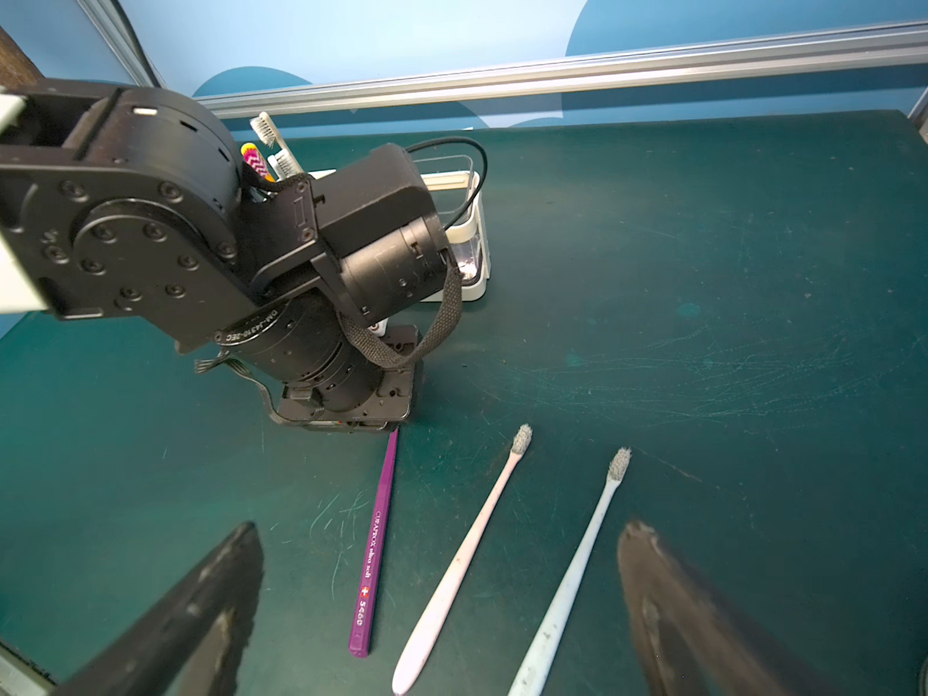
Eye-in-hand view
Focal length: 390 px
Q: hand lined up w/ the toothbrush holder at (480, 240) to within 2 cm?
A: No
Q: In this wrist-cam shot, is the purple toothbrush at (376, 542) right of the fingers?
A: No
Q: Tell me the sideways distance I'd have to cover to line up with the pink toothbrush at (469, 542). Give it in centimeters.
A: 2.6 right
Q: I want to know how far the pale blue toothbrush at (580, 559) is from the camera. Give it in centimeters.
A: 27.2
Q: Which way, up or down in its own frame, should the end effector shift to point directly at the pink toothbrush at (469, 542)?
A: down
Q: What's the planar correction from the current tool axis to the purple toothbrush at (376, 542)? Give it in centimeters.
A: 4.6 left, 18.8 down
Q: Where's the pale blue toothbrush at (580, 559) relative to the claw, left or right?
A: right
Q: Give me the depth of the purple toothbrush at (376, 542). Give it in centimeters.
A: 30.3
